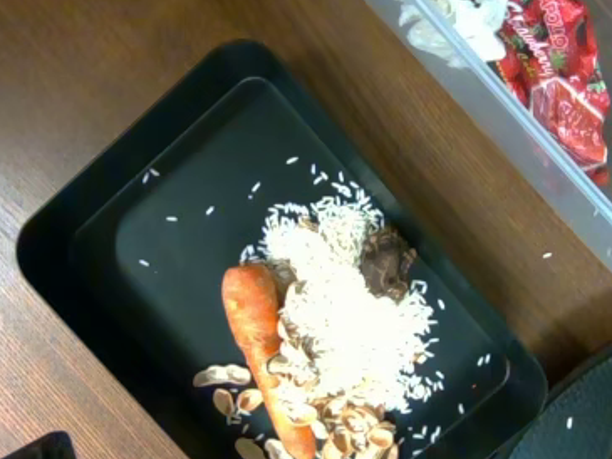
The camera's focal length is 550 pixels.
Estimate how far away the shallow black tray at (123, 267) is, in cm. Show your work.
True size ≈ 19.3 cm
Opposite edges: (161, 425), (401, 209)
Size in the image = √((401 - 161)² + (425 - 209)²) = 323 px
Distance = focal length × true size / size in the image = 550 × 19.3 / 323 = 32.9 cm
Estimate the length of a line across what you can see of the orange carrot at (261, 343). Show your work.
True size ≈ 12.1 cm
Opposite edges: (242, 267), (290, 455)
Size in the image = √((290 - 242)² + (455 - 267)²) = 194 px
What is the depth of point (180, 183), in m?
0.331
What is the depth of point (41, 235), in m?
0.317
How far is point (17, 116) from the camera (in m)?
0.329
